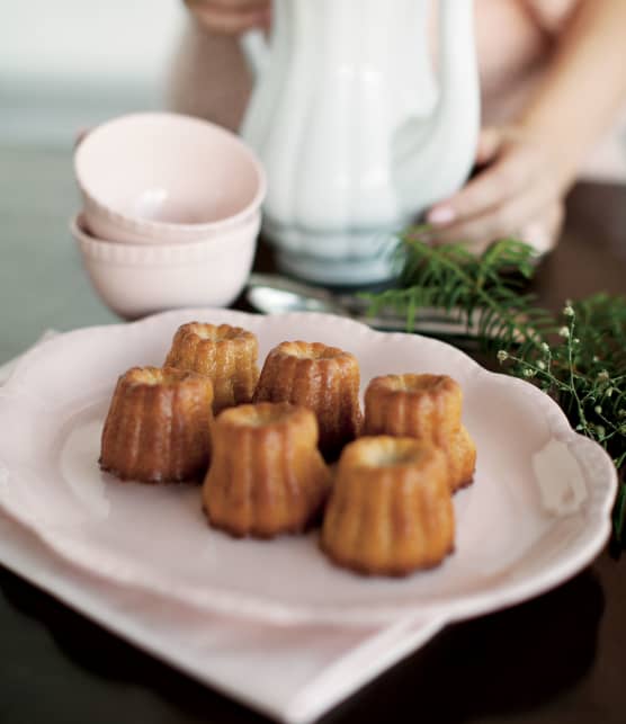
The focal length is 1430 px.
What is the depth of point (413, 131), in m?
0.903
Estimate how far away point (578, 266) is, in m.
1.003
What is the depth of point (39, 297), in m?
0.955
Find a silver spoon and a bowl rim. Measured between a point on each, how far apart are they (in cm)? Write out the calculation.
Silver spoon: at (345, 305), depth ~ 91.2 cm
Bowl rim: at (168, 225), depth ~ 81.1 cm
Gap across the image ~ 11.1 cm
Depth gap = 91.2 - 81.1 = 10.1 cm
Total distance = sqrt(gap across the image**2 + depth gap**2) = sqrt(11.1**2 + 10.1**2) = 15.0 cm
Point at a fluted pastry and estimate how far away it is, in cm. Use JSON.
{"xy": [388, 507], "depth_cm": 61.8}
